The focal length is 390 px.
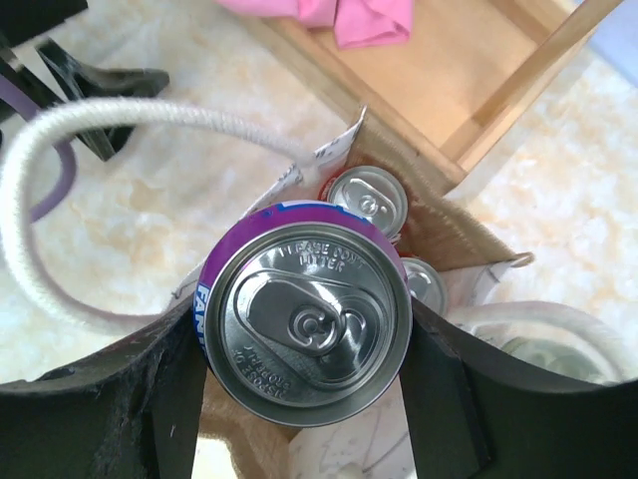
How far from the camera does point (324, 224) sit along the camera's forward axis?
0.101 m

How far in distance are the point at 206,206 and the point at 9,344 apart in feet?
0.669

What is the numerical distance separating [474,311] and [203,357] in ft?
0.534

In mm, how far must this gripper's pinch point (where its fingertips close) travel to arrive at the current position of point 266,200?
86

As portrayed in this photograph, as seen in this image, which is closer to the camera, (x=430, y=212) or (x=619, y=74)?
(x=430, y=212)

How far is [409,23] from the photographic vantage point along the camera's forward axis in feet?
1.302

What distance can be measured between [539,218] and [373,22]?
0.869 ft

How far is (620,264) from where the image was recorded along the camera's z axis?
0.400 m

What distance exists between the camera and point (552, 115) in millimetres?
422

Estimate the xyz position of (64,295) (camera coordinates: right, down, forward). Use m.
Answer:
(-0.098, 0.020, 0.149)

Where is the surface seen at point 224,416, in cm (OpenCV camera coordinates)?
(-5.1, 9.5, 21.2)

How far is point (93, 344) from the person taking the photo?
337 millimetres

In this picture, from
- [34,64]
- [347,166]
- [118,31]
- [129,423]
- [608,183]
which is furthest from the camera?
[608,183]

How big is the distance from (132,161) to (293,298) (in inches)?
12.98

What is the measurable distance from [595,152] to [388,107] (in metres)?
0.252

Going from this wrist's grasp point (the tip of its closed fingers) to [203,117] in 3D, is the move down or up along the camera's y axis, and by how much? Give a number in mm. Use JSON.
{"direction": "up", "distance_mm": 75}

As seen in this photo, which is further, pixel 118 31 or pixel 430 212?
pixel 118 31

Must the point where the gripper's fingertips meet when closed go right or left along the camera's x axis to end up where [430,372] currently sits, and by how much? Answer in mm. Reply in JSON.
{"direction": "right", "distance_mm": 32}

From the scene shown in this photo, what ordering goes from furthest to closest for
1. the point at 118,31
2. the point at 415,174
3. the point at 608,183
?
the point at 608,183 > the point at 118,31 > the point at 415,174

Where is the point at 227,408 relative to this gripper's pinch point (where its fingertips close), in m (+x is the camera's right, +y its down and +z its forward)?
(-0.048, 0.073, 0.069)

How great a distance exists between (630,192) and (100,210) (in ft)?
1.773

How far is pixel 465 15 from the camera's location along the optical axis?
0.422 meters

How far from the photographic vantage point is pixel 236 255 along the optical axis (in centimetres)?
9.9

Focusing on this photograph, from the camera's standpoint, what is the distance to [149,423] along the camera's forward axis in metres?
0.080

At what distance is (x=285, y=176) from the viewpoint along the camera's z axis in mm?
218

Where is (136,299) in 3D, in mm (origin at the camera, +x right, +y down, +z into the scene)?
(-163, 51, 347)

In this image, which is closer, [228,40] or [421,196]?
[421,196]
